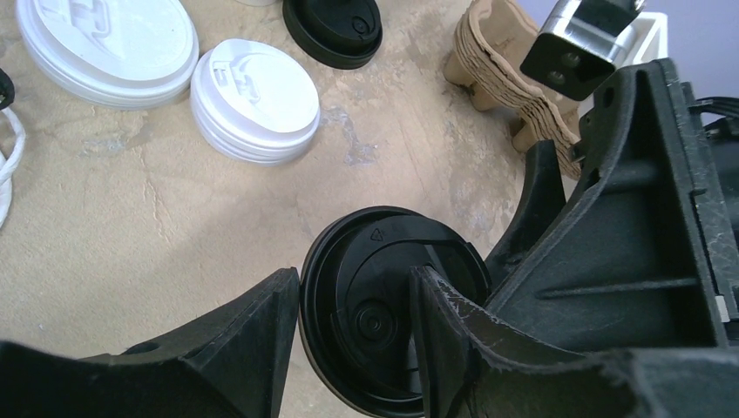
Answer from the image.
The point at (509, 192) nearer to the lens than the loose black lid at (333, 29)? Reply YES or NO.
NO
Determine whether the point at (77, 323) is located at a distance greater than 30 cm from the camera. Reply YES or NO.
NO
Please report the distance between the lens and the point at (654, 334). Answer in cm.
It's about 12.9 cm away.
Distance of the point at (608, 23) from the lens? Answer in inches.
Its depth is about 6.5 in.
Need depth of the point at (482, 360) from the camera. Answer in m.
Around 0.062 m.
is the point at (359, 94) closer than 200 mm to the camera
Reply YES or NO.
NO
